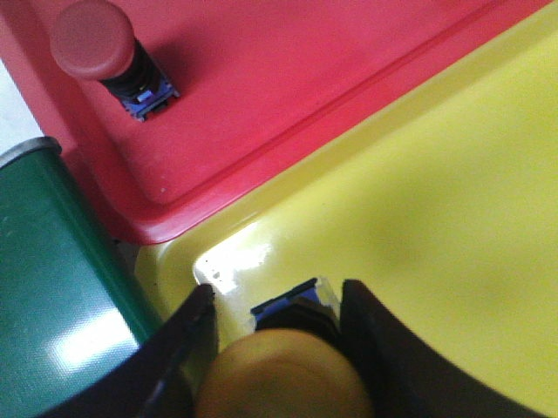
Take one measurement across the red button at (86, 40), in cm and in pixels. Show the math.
Actual size ≈ 3.8 cm
Endpoints: (51, 40), (134, 40)
Size in pixels = 134 − 51 = 83 px
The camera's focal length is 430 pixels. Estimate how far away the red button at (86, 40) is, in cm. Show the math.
Depth = focal length × actual size ÷ size in pixels = 430 × 3.8 ÷ 83 = 19.7 cm
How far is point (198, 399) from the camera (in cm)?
8.6
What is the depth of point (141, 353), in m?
0.08
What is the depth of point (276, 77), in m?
0.27
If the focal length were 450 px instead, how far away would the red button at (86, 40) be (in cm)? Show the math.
Depth = focal length × actual size ÷ size in pixels = 450 × 3.8 ÷ 83 = 20.6 cm
